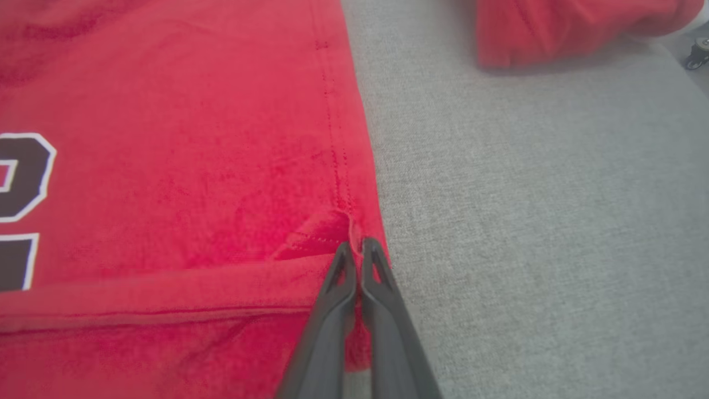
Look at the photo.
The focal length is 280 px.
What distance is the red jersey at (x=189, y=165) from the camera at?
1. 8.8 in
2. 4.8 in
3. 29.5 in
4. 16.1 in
2.

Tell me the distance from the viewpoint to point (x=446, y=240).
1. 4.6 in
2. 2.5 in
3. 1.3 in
1.

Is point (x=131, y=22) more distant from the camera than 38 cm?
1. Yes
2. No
2.

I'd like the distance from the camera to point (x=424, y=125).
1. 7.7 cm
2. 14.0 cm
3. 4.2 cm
2.

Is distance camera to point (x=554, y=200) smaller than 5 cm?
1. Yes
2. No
2.

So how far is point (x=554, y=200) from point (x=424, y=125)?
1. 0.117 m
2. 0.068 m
2.

